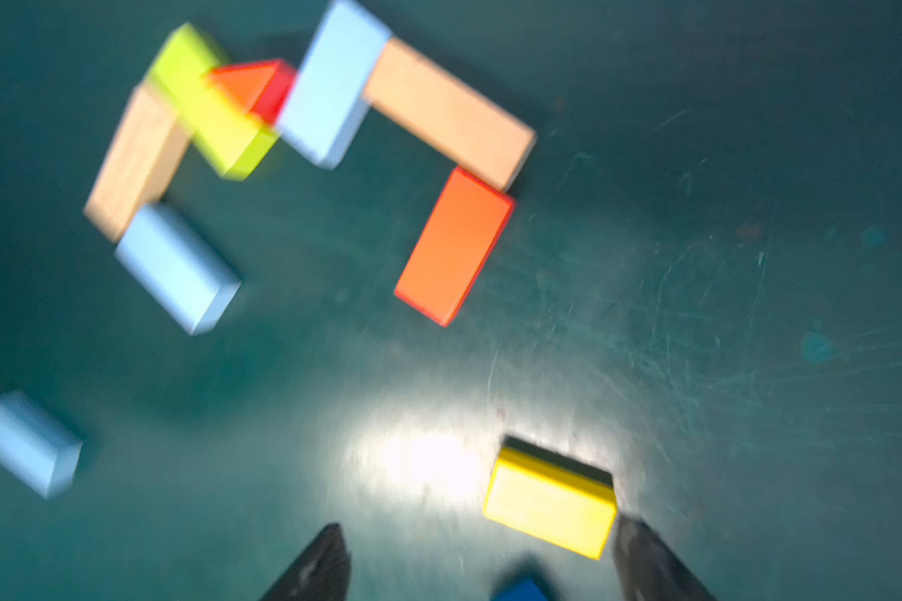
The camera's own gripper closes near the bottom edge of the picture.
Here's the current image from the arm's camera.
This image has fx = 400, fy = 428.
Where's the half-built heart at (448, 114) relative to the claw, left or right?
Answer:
left
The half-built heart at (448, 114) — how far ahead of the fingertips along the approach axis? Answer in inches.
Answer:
5.0 in
